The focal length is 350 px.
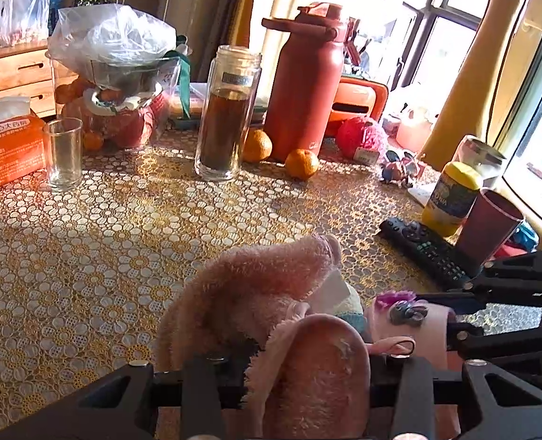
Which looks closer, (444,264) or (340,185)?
(444,264)

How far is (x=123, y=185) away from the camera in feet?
1.41

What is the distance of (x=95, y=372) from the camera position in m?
0.23

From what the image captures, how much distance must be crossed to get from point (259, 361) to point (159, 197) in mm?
356

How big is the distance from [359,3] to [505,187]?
5.104 ft

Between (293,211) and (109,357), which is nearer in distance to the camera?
(109,357)

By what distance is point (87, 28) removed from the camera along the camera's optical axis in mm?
339

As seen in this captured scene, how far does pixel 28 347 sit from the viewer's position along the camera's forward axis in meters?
0.22

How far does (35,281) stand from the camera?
0.28 metres

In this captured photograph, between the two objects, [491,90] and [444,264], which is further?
[491,90]

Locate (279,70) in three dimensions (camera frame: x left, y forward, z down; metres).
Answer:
(-0.009, 0.513, -0.233)

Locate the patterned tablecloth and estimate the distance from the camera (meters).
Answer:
(76,272), 0.299 meters

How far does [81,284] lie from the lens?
0.947 feet

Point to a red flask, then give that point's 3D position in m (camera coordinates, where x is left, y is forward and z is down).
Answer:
(307,84), at (-0.050, 0.498, -0.204)

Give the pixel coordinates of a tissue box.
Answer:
(1,145)

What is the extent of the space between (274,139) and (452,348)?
0.44 metres

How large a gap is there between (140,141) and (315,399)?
1.616ft

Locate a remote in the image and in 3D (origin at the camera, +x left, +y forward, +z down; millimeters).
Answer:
[424, 244], at (-203, 436, 29)

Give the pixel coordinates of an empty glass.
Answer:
(64, 154)

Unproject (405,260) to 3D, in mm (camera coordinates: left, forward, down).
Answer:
(-171, 427, 50)

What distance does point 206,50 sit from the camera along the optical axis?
5.137 ft

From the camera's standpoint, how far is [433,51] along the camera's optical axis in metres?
2.53
